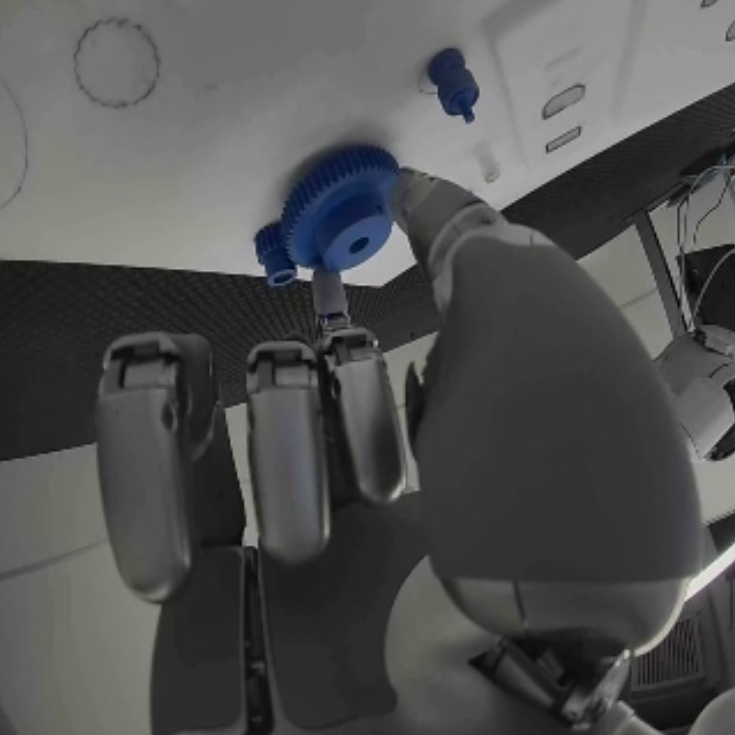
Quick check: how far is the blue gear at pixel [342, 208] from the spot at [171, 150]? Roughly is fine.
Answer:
7 cm
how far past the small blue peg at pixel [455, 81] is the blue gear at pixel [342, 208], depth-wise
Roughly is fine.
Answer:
4 cm
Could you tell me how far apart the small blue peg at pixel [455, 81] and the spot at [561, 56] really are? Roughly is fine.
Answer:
6 cm
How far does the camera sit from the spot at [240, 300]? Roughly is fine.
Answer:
23 cm
